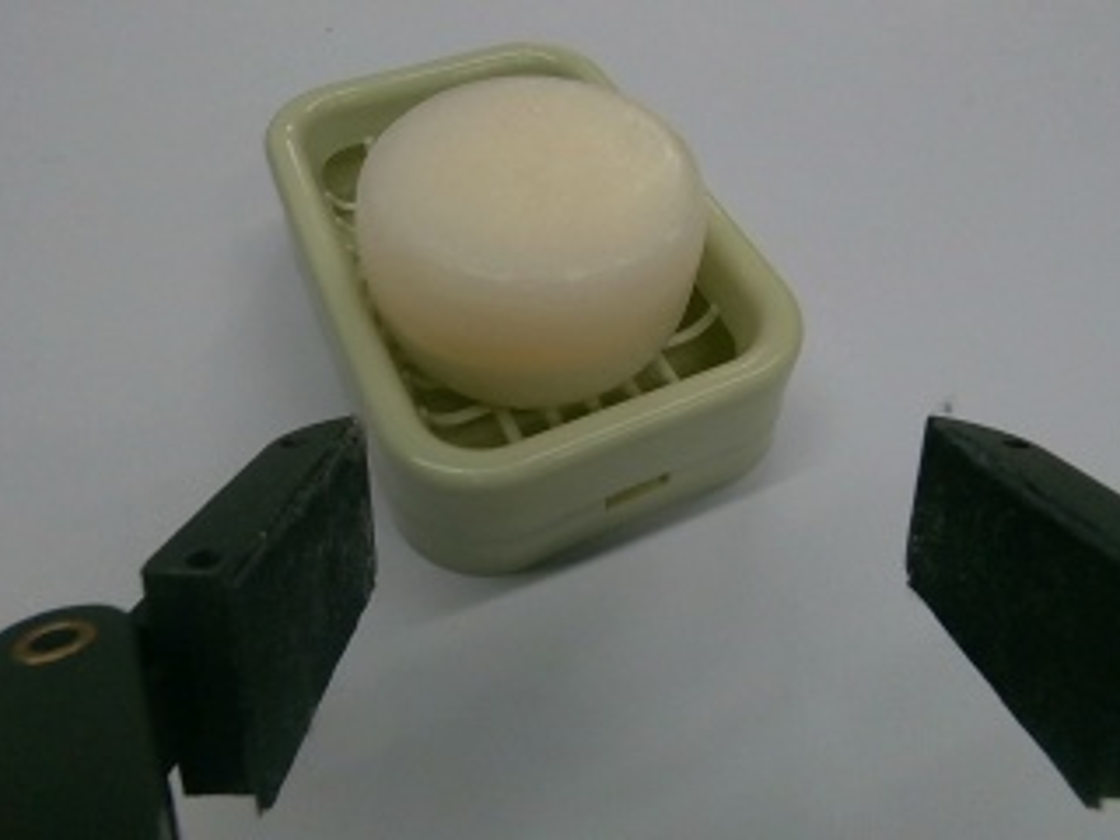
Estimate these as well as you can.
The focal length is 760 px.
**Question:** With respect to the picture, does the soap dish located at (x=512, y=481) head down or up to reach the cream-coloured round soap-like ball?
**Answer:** up

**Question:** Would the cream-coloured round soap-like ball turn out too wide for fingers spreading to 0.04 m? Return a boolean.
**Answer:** true

